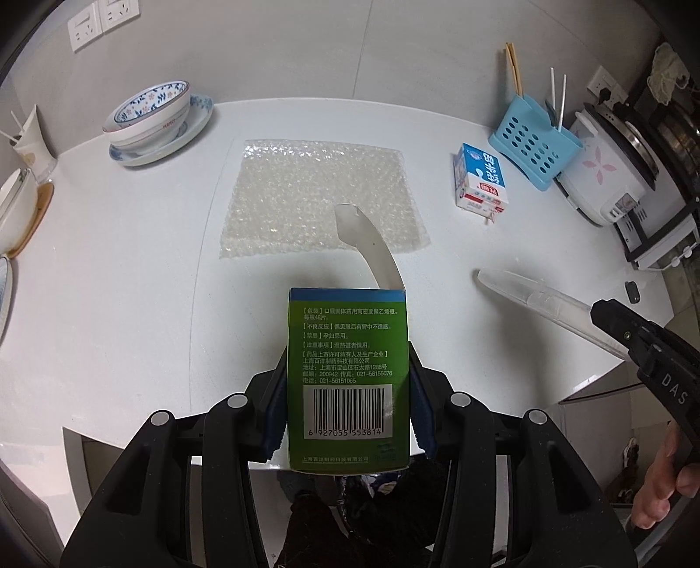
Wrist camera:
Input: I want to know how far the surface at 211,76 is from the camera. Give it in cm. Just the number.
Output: 32.1
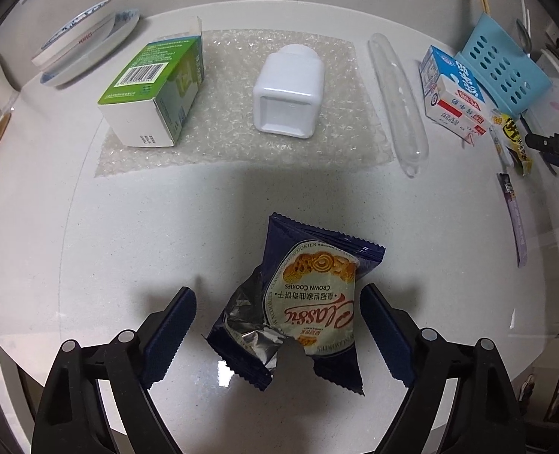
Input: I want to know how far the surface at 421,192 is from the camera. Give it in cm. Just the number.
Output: 15.0
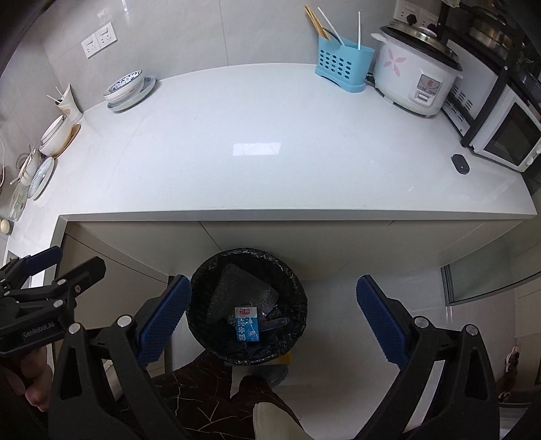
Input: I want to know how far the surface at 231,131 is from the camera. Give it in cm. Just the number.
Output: 38.8
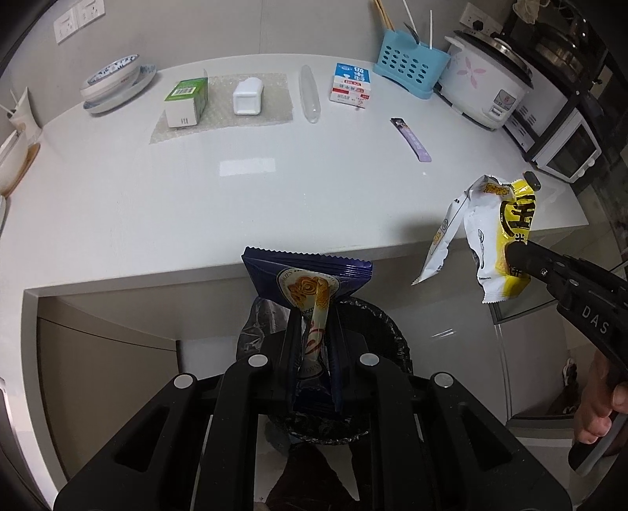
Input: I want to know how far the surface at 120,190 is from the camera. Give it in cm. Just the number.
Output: 23.3
